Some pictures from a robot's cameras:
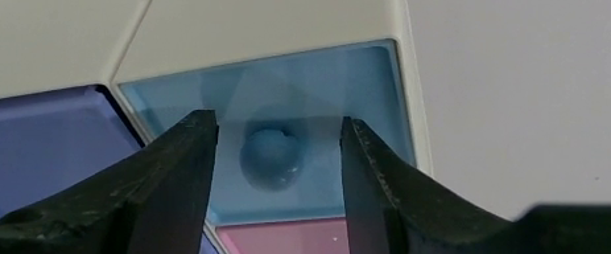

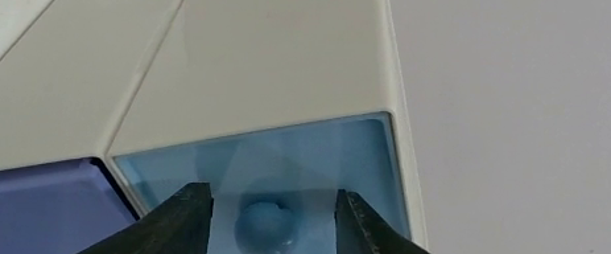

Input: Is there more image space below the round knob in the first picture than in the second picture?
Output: yes
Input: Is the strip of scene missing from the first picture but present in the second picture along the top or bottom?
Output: top
